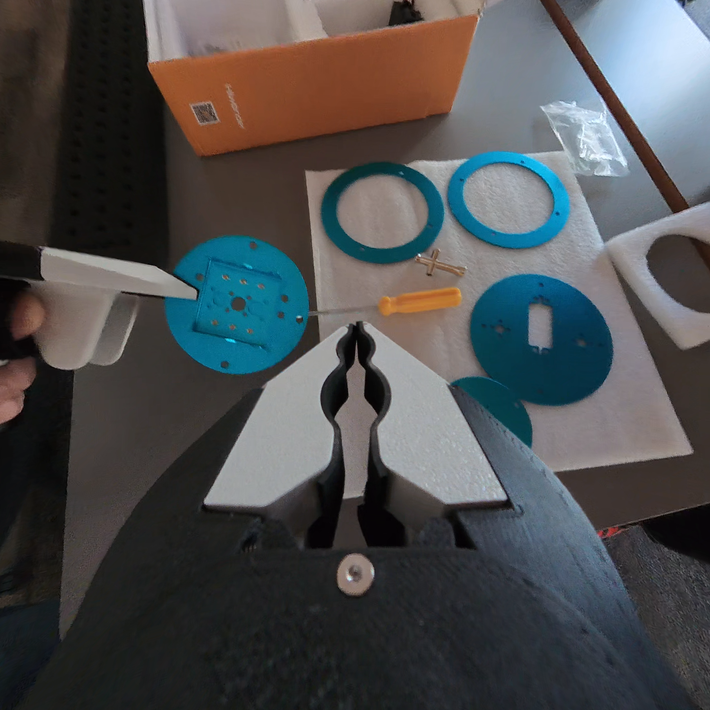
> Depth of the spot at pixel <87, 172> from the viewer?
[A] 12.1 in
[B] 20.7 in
[A]
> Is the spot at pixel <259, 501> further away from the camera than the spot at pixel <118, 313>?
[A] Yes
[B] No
[B]
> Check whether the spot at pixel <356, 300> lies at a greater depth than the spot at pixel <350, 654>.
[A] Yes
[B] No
[A]
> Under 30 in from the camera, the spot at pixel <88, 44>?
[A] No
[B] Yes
[B]
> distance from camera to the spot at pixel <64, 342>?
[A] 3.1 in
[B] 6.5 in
[B]
